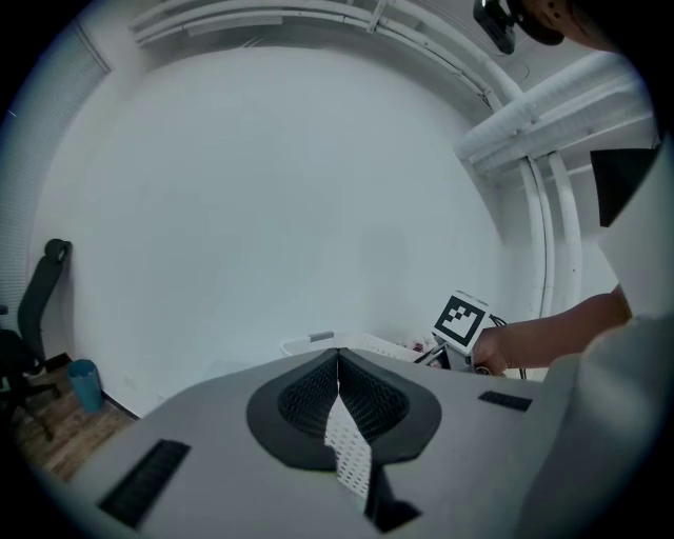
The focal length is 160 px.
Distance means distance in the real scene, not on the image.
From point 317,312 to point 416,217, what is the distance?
56.3 centimetres

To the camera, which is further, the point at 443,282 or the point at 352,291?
the point at 443,282

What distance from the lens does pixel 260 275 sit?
49.4 cm

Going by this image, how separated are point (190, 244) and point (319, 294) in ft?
1.637

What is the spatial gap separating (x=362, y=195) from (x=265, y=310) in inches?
21.42

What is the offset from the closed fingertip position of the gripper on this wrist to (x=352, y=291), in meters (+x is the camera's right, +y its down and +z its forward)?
(0.055, 0.019, 0.447)

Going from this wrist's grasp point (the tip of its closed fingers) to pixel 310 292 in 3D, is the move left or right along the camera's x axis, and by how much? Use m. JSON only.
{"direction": "left", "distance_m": 0.090}

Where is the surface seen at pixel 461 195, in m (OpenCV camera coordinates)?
(0.715, -0.426, 0.702)

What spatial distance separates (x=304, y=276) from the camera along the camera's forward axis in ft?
1.718

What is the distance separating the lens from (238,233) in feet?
1.573

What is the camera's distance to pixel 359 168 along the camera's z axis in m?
0.570

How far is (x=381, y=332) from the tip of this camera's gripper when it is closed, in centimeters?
53.4

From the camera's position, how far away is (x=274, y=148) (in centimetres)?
50.2

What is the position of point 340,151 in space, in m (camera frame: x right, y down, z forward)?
(0.025, -0.488, 0.554)

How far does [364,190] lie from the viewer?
572 millimetres

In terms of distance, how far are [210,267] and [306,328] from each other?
0.394 metres

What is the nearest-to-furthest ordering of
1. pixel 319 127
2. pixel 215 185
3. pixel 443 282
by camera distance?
pixel 215 185 → pixel 319 127 → pixel 443 282

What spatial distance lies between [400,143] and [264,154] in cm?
62.6

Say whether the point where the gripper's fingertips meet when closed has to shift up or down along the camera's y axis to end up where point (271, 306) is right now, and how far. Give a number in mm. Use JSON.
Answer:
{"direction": "down", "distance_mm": 66}

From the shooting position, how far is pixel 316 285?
1.742 ft

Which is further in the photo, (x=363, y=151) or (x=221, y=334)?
(x=363, y=151)

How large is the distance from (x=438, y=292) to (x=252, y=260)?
77.2cm

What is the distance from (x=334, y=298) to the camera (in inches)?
21.38

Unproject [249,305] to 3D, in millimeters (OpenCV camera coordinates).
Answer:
(-284, 117, 484)

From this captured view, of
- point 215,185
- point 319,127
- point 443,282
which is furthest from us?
point 443,282

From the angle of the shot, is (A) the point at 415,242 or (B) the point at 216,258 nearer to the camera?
(B) the point at 216,258

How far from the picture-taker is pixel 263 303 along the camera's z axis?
494 millimetres
